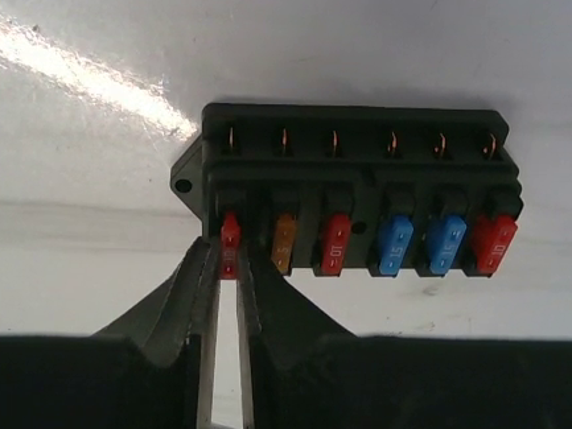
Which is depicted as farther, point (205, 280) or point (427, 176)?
point (427, 176)

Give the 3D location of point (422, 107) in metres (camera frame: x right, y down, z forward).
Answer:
(0.042, -0.033, 0.163)

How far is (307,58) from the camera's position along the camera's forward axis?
0.149 meters

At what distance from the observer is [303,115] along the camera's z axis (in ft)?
0.502

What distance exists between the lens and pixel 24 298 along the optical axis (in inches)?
7.87

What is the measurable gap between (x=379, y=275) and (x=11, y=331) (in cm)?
15.5

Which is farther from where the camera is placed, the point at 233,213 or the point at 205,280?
the point at 233,213

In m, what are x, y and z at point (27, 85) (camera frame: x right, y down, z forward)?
(-0.076, -0.038, 0.144)

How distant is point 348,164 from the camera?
0.491ft

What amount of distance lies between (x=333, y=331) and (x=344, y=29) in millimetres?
94

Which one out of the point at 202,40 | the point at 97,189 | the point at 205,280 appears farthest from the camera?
the point at 97,189

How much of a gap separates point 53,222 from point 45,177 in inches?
0.77

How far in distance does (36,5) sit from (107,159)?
0.051 metres

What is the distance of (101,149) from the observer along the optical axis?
0.161m

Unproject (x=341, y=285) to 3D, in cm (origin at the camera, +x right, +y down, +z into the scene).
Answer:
(2.2, 2.8, 21.1)

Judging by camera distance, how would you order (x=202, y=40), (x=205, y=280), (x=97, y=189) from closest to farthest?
(x=205, y=280) < (x=202, y=40) < (x=97, y=189)

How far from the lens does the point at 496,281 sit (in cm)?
21.8

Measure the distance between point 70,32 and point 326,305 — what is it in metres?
0.142

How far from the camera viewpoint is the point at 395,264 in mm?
159

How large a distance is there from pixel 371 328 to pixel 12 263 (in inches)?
5.84

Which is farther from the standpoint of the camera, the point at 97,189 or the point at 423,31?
the point at 97,189

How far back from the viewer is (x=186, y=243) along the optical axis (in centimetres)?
18.9

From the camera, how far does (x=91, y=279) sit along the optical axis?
19.6 cm
